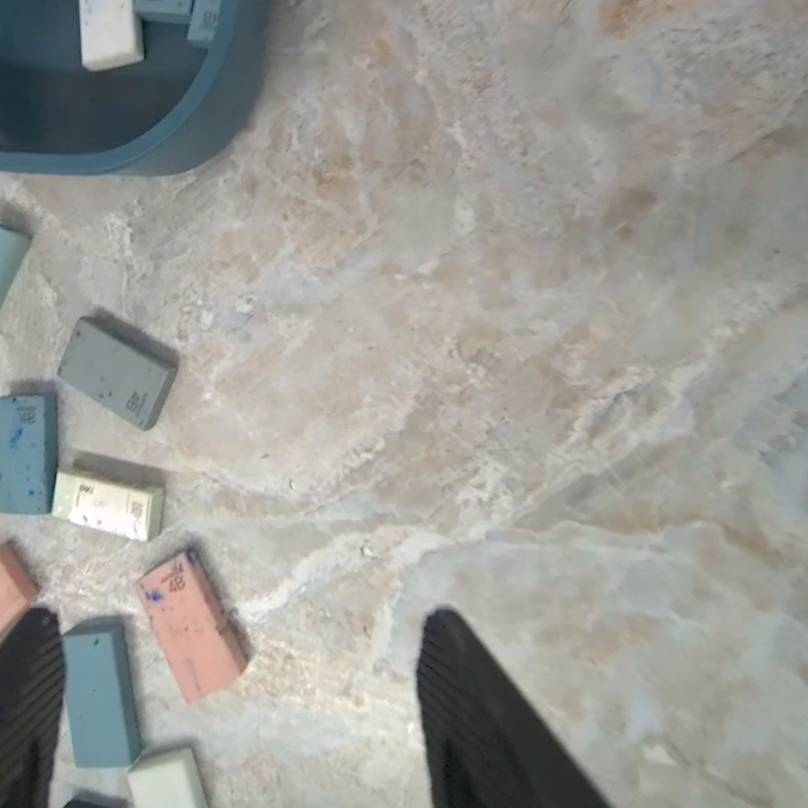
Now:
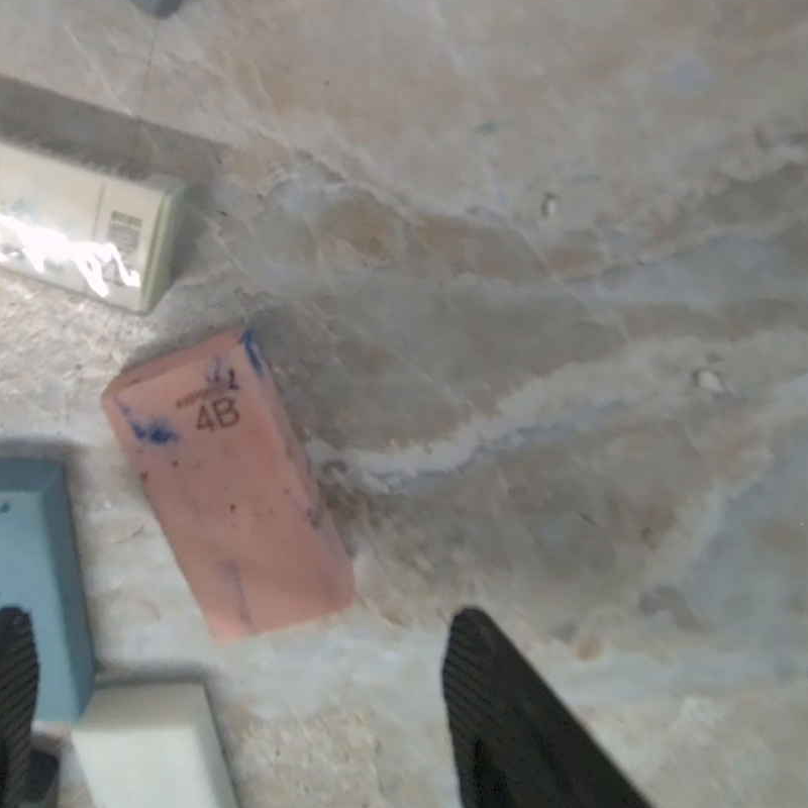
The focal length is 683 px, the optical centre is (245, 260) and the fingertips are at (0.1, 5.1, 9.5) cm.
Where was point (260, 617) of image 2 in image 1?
[204, 687]
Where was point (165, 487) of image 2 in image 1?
[160, 623]
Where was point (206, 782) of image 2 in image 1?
[192, 802]
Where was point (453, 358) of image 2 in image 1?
[271, 553]
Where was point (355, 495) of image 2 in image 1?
[244, 625]
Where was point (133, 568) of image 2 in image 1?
[155, 679]
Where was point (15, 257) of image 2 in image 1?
[100, 525]
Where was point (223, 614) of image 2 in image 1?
[189, 688]
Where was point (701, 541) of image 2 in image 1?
[388, 631]
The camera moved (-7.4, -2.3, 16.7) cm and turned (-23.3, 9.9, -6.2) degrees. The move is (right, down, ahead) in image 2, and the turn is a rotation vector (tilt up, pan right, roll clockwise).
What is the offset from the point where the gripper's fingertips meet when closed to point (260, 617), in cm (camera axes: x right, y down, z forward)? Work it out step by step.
Match in image 1: (204, 687)
Lens distortion: small, but non-square pixels can throw off triangulation
Depth by eye: about 11.0 cm
Right of the camera: about 0.3 cm
Down from the camera: about 5.4 cm
From the fingertips = (right, down, depth) - fingertips = (0.3, 5.4, 11.0) - (0.1, 5.1, 9.5) = (0.2, 0.3, 1.5) cm
Between the fingers? maybe
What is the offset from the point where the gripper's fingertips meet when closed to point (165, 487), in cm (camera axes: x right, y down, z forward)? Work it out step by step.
Match in image 1: (160, 623)
Lens distortion: small, but non-square pixels can throw off triangulation
Depth by eye: about 10.7 cm
Right of the camera: about -1.2 cm
Down from the camera: about 3.3 cm
From the fingertips = (right, down, depth) - fingertips = (-1.2, 3.3, 10.7) - (0.1, 5.1, 9.5) = (-1.3, -1.8, 1.2) cm
Between the fingers? no
